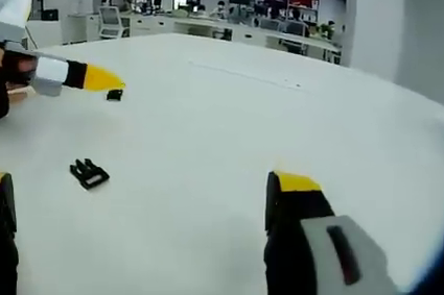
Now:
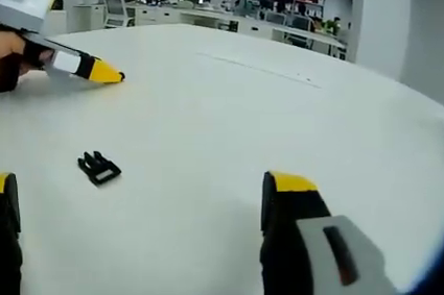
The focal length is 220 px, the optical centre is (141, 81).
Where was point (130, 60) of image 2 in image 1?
[123, 70]
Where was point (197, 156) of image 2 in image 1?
[187, 163]
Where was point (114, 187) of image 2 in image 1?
[106, 191]
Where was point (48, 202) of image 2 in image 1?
[42, 207]
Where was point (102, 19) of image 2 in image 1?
[97, 29]
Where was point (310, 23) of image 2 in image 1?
[305, 28]
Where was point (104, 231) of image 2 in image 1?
[95, 234]
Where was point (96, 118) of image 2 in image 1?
[89, 127]
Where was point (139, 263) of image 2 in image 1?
[128, 263]
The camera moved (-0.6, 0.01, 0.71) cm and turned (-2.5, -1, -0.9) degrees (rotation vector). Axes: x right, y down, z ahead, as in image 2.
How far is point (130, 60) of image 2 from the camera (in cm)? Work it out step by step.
In image 1: (123, 70)
Lens distortion: small
With the camera's turn undone = (123, 70) rotated by (2.5, 1, 0.9) degrees = (127, 60)
Parallax in x = 127 - 130 = -3 px, too small to triangulate
Depth ~ 45.7 cm
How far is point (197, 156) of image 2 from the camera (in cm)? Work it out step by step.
In image 1: (187, 163)
Lens distortion: too large to triangulate
Depth ~ 17.3 cm
